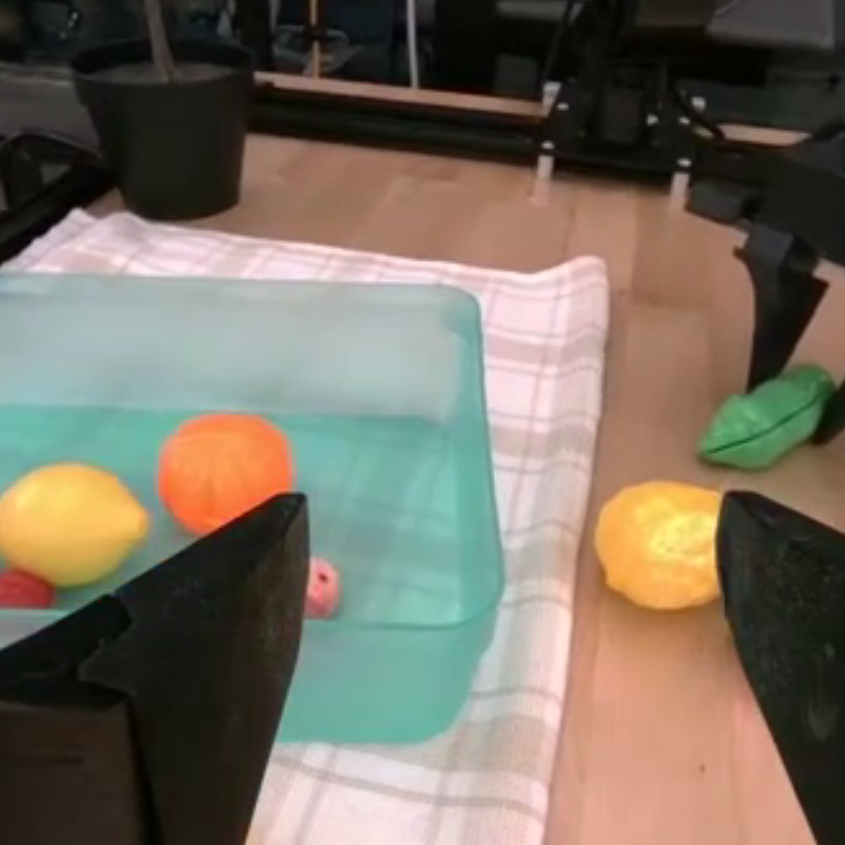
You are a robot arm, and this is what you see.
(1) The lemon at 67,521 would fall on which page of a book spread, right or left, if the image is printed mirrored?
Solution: right
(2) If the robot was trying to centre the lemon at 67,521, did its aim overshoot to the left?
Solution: no
